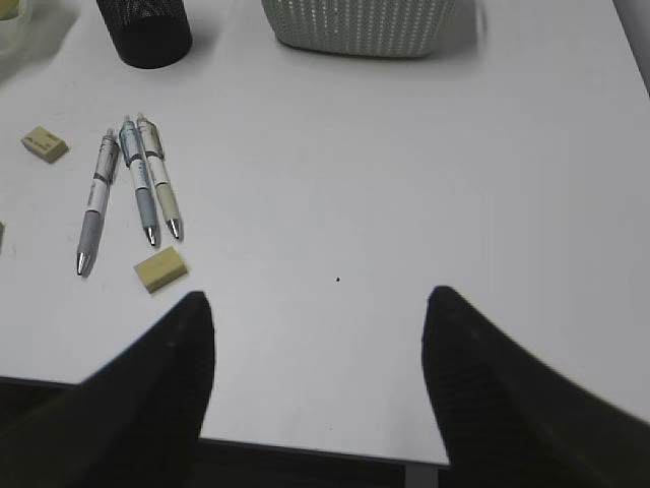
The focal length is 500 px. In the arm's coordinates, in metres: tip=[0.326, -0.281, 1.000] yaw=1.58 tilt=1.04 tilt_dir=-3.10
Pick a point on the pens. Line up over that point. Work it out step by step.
Pens: pixel (140, 187)
Where the gripper would land: (340, 475)
Gap right in the image ≈ -0.147 m
Gap up in the image ≈ 0.201 m
Image right, in the arm's axes = (cos(yaw), sin(yaw)) = (cos(1.58), sin(1.58)) = (-0.009, 1.000)
Image up, in the arm's axes = (-sin(yaw), cos(yaw)) = (-1.000, -0.009)
Move = gap right · image right + gap up · image up = -0.147 · (-0.009, 1.000) + 0.201 · (-1.000, -0.009) = (-0.200, -0.149) m
Target = tip + move = (0.326, -0.281) + (-0.200, -0.149) = (0.126, -0.430) m
Distance to move = √((-0.200)² + (-0.149)²) = 0.249 m
Lined up before the move (within 0.02 m)? 0.249 ≥ 0.02, so no
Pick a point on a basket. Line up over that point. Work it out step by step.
Basket: pixel (355, 24)
Where the gripper would land: (340, 475)
Gap right in the image ≈ 0.029 m
Gap up in the image ≈ 0.356 m
Image right, in the arm's axes = (cos(yaw), sin(yaw)) = (cos(1.58), sin(1.58)) = (-0.009, 1.000)
Image up, in the arm's axes = (-sin(yaw), cos(yaw)) = (-1.000, -0.009)
Move = gap right · image right + gap up · image up = 0.029 · (-0.009, 1.000) + 0.356 · (-1.000, -0.009) = (-0.356, 0.026) m
Target = tip + move = (0.326, -0.281) + (-0.356, 0.026) = (-0.030, -0.255) m
Distance to move = √((-0.356)² + 0.026²) = 0.357 m
Lined up before the move (within 0.02 m)? 0.357 ≥ 0.02, so no
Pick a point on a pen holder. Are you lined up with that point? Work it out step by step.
Pen holder: pixel (147, 31)
Where the gripper would land: (340, 475)
Gap right in the image ≈ -0.157 m
Gap up in the image ≈ 0.354 m
Image right, in the arm's axes = (cos(yaw), sin(yaw)) = (cos(1.58), sin(1.58)) = (-0.009, 1.000)
Image up, in the arm's axes = (-sin(yaw), cos(yaw)) = (-1.000, -0.009)
Move = gap right · image right + gap up · image up = -0.157 · (-0.009, 1.000) + 0.354 · (-1.000, -0.009) = (-0.353, -0.160) m
Target = tip + move = (0.326, -0.281) + (-0.353, -0.160) = (-0.027, -0.441) m
Distance to move = √((-0.353)² + (-0.160)²) = 0.388 m
Lined up (within 0.02 m)? 0.388 ≥ 0.02, so no
